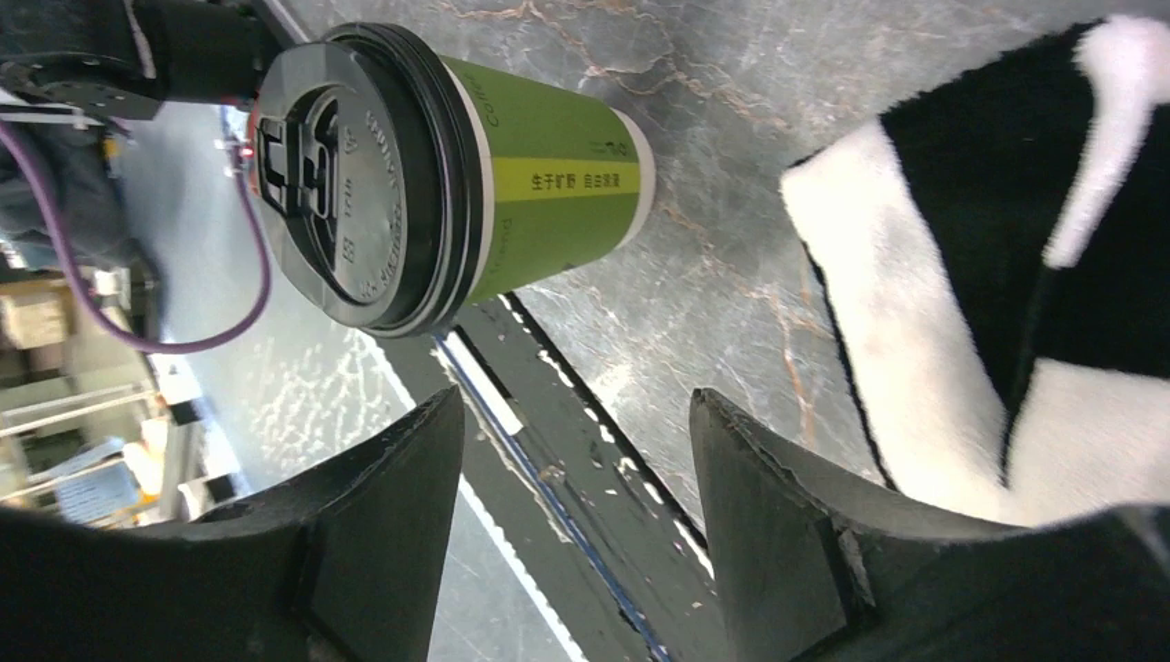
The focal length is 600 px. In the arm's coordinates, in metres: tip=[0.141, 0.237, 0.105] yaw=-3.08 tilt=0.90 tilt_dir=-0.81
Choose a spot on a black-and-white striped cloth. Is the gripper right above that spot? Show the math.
Black-and-white striped cloth: at (981, 210)
Going straight down, the gripper lands at: (744, 328)
Gap right in the picture ~ 0.072 m
Gap up in the picture ~ 0.046 m
Picture right, in the arm's axes = (cos(yaw), sin(yaw)) = (cos(-3.08), sin(-3.08)) = (-0.998, -0.062)
Picture up, in the arm's axes = (-sin(yaw), cos(yaw)) = (0.062, -0.998)
Move = gap right * picture right + gap up * picture up = 0.072 * (-0.998, -0.062) + 0.046 * (0.062, -0.998) = (-0.069, -0.050) m
Goal = tip + move = (0.141, 0.237) + (-0.069, -0.050) = (0.072, 0.187) m
Distance to move = sqrt((-0.069)**2 + (-0.050)**2) = 0.085 m
Lined up (within 0.02 m)? 0.085 >= 0.02, so no
